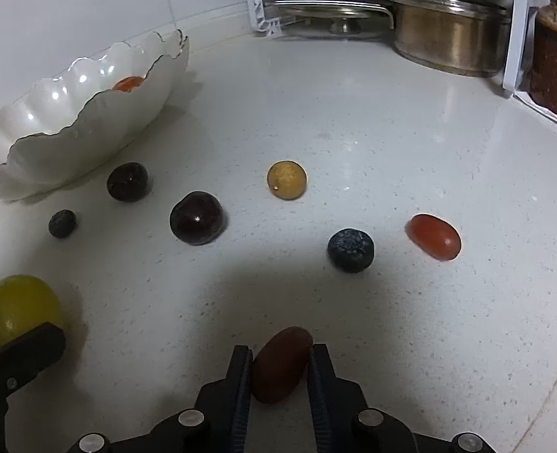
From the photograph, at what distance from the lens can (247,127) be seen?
264 millimetres

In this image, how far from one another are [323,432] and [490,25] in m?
0.421

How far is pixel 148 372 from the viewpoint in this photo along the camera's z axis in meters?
0.128

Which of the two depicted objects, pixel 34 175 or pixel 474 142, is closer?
pixel 34 175

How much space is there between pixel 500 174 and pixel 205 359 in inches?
8.60

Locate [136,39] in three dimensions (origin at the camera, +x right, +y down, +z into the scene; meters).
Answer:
(-0.218, -0.298, 0.427)

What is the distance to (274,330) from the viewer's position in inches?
5.41

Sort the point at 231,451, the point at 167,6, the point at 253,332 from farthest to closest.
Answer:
the point at 167,6 > the point at 253,332 > the point at 231,451

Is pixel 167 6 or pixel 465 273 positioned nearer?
pixel 465 273

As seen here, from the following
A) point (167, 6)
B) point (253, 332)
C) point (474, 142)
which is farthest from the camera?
point (167, 6)

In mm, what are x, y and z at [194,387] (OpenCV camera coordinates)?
(-35, 65, 122)

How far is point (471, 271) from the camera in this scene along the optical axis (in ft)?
0.475

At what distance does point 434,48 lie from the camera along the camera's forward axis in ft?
1.062

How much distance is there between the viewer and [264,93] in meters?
0.314

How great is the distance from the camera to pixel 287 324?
0.139 m

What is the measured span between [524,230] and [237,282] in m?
0.168

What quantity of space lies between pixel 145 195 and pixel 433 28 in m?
0.351

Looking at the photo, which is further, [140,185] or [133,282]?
[140,185]

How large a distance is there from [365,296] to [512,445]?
0.311 feet

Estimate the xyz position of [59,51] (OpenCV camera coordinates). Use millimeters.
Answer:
(-314, -266, 360)

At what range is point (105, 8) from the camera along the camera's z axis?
0.367 metres

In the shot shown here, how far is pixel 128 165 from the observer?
20.8 centimetres

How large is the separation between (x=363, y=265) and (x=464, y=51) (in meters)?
0.329
